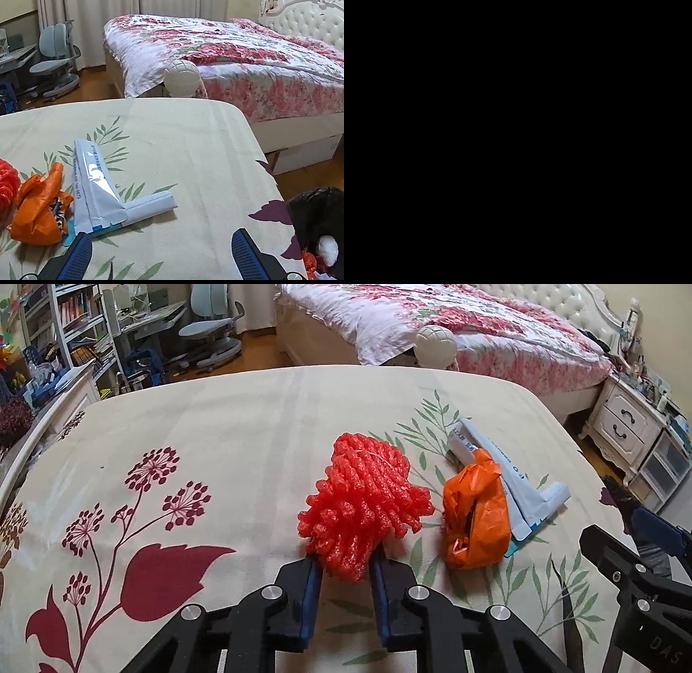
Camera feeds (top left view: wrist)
How much distance lies between the spot at (294, 40) and the grey-white folded wrapper at (101, 196), point to point (m)? Answer in JSON.

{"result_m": 2.03}

How much distance lies between the spot at (159, 23) and the spot at (161, 123), point to point (m)? Answer in JSON.

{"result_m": 1.82}

How much distance lies between the spot at (95, 41) and the spot at (342, 144), point to point (m)? Answer in JSON.

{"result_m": 2.86}

How much distance lies between the spot at (37, 94) and the spot at (142, 31), point to point (m)? Answer in JSON.

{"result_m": 1.61}

Less than 2.8m between the lens and the spot at (342, 144)? Answer in JSON.

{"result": true}

Would you say the grey-white folded wrapper at (101, 196) lies more than 0.1m from where the camera is? Answer in JSON.

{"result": true}

